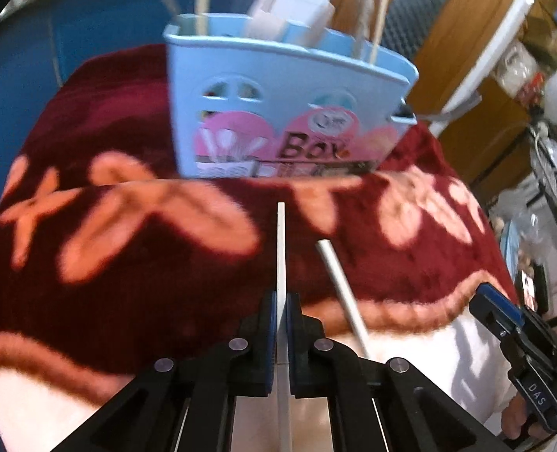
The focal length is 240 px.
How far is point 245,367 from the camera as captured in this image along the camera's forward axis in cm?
7.0

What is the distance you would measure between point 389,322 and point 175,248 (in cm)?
15.0

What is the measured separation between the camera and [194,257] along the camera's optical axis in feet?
0.449

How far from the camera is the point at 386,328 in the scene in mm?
142

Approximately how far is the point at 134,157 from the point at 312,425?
24.3cm

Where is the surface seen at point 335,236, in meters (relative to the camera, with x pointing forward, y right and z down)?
(0.168, 0.041, 0.008)

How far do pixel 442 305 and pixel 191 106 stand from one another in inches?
9.25

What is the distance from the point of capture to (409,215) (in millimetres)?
202

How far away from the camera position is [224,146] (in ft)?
0.488

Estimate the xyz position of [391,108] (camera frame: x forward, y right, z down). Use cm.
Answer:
(14.4, 8.0, -8.5)

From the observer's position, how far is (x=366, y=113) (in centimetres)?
14.4

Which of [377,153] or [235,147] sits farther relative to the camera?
[377,153]

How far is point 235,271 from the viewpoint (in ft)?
0.455

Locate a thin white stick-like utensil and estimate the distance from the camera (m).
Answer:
(281,248), 0.143 m

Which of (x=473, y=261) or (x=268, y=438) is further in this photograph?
(x=473, y=261)

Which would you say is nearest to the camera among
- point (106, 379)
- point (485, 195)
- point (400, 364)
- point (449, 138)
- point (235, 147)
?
point (400, 364)

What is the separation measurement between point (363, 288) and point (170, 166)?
0.179m

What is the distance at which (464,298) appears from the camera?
171mm
